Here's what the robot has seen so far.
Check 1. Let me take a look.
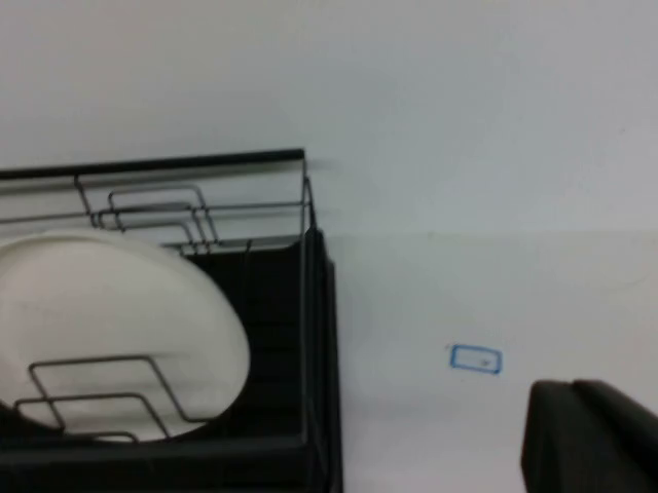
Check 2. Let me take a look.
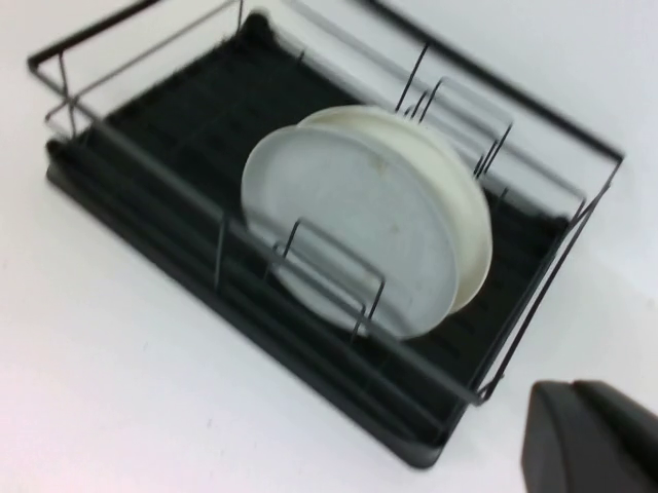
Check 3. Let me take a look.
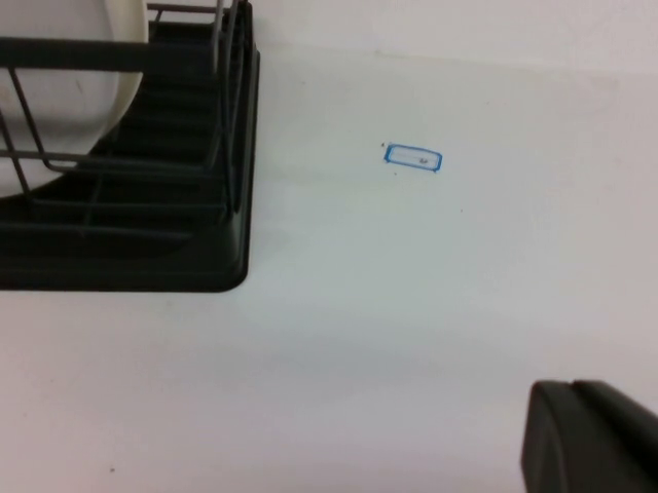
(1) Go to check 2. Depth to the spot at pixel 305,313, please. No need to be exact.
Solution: 0.49m.
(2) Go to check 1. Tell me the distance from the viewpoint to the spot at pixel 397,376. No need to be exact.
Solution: 0.48m.
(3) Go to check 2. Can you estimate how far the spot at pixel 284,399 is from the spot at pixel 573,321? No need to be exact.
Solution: 0.29m.
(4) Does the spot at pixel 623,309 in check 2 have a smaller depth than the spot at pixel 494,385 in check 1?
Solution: No.
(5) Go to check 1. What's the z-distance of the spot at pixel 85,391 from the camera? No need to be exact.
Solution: 0.38m.
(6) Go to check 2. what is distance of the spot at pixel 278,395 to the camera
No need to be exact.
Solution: 0.48m.
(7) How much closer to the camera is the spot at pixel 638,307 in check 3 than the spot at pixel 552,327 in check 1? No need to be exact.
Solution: 0.16m.
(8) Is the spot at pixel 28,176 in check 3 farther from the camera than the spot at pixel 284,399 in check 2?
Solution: No.
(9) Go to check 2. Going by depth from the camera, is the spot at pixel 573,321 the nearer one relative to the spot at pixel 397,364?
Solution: No.
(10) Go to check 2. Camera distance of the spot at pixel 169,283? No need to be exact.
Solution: 0.50m.
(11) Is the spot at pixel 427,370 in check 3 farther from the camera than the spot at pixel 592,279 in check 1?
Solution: No.
